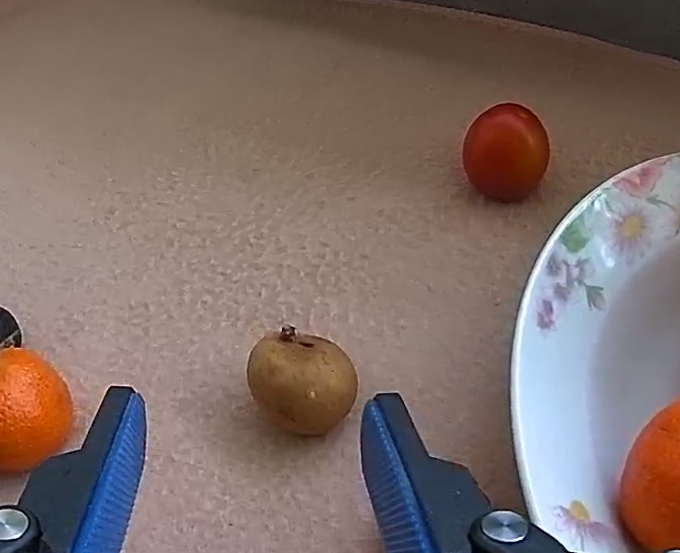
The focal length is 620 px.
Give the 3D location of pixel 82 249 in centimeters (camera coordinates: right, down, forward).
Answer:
(-9.4, -1.0, 21.5)

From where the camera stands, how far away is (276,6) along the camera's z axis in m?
0.30

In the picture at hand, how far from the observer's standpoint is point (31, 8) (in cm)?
33.5

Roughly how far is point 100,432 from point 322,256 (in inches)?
4.68

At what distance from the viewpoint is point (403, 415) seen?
0.12 m

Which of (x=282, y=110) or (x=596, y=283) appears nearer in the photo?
(x=596, y=283)

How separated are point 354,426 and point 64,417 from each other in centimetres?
8.1

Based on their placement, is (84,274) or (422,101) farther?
(422,101)

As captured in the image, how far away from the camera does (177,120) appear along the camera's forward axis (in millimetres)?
254

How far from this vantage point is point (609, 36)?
0.23m

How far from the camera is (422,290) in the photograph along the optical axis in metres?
0.19

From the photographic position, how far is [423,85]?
25.2 cm

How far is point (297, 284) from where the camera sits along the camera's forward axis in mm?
198

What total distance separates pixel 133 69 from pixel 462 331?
8.07 inches

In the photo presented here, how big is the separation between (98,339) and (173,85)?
135mm

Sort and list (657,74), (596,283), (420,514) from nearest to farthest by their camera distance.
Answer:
(420,514)
(596,283)
(657,74)

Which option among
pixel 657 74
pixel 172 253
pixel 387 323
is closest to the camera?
pixel 387 323

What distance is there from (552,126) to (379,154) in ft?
0.23

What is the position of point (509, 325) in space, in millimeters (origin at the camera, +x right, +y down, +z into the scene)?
(52, 15, 184)

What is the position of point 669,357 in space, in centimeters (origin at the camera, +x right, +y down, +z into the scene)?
(9.8, 2.4, 16.5)

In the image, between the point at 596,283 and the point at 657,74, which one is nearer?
the point at 596,283

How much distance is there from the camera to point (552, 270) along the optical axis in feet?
0.52
